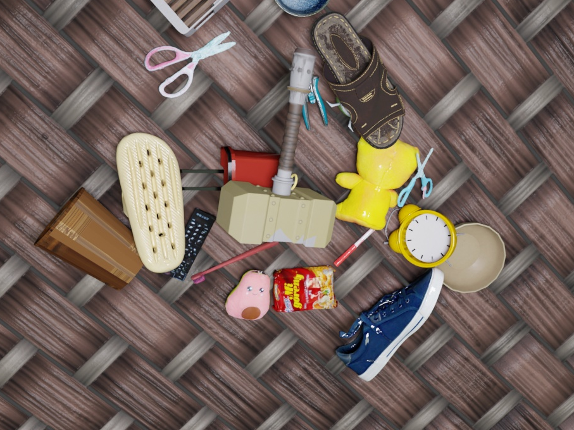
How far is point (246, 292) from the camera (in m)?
1.147
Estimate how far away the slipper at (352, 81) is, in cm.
104.4
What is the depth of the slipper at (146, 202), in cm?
108.7
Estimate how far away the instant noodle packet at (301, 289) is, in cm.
119.5
